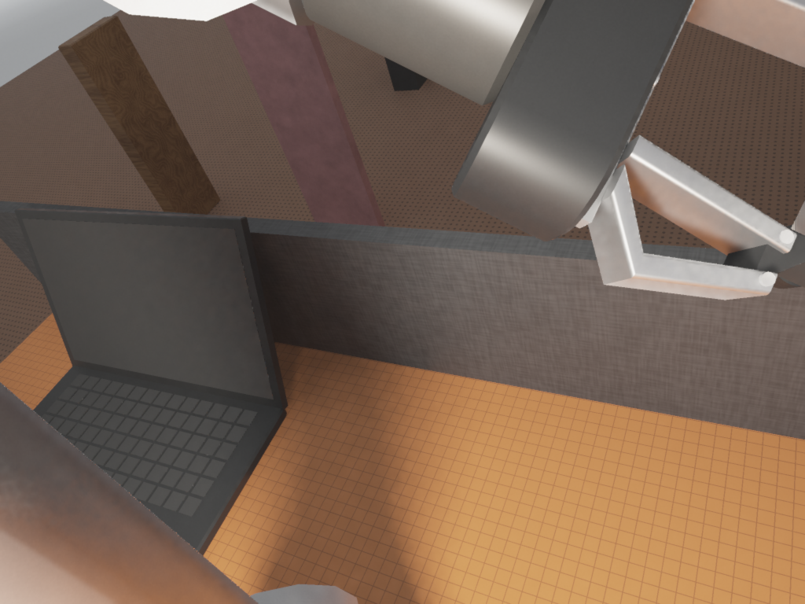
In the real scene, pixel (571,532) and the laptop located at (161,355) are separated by 438 mm, point to point.
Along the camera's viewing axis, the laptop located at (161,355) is 652 mm out.
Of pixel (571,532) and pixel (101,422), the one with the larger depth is pixel (101,422).
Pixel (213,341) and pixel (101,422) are 167 mm apart.
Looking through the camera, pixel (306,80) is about 1737 mm away.
